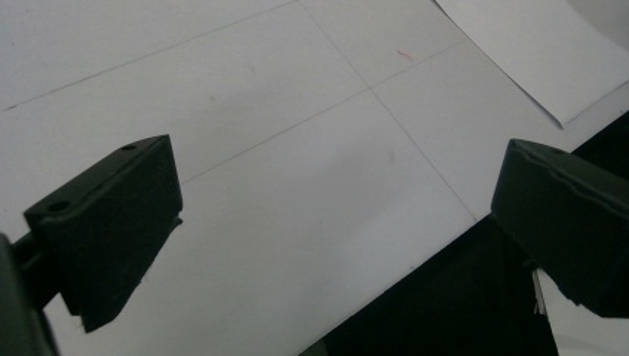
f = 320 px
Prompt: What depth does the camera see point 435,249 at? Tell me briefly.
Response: Looks like 17.9 centimeters.

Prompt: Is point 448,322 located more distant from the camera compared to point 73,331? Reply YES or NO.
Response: YES.

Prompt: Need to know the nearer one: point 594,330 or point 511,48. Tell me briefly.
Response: Closer: point 594,330

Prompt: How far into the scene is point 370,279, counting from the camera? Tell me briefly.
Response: 16.9 centimeters.

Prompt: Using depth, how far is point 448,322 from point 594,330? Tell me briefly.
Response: Somewhere around 9.3 centimeters.

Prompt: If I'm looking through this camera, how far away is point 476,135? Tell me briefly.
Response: About 21.0 centimeters from the camera.

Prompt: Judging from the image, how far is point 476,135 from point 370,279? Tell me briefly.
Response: Looks like 11.9 centimeters.

